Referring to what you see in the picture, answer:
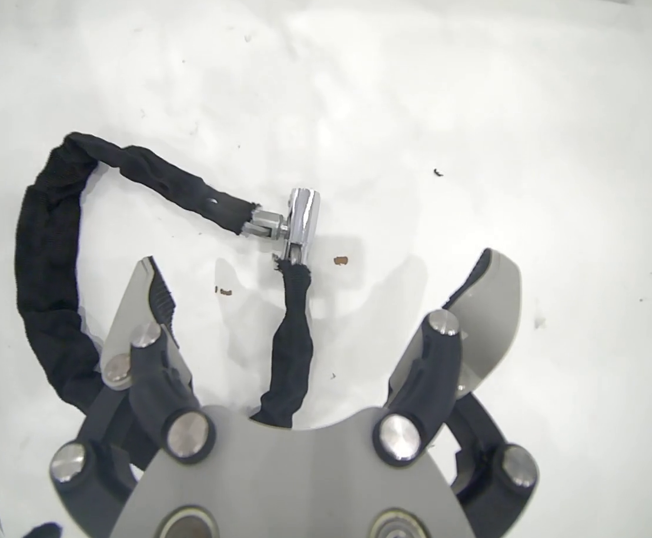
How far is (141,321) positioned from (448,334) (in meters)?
0.093

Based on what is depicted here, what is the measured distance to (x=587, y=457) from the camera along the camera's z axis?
20.0 centimetres

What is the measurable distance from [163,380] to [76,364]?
153mm

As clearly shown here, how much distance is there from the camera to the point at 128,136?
0.181 m

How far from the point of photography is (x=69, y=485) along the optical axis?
0.192 feet

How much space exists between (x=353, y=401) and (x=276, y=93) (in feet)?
0.704

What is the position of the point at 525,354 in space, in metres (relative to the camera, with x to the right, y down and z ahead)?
(0.132, 0.057, 0.197)

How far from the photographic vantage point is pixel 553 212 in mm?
196

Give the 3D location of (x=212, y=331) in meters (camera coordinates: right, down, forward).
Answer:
(-0.077, 0.042, 0.186)

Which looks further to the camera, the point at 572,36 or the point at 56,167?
the point at 572,36

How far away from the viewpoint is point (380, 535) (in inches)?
1.94

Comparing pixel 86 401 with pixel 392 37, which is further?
pixel 392 37

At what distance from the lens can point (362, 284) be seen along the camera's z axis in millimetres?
190

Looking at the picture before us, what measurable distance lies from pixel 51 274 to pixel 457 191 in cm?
27.3

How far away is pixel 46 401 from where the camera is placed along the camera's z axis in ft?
0.598

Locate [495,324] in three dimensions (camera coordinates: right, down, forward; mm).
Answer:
(47, 16, 82)

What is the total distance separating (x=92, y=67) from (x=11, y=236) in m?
0.139

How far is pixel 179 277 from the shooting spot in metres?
0.184

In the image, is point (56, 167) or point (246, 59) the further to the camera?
point (246, 59)

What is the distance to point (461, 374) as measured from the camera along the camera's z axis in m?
0.084

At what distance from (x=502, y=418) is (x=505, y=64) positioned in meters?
0.246
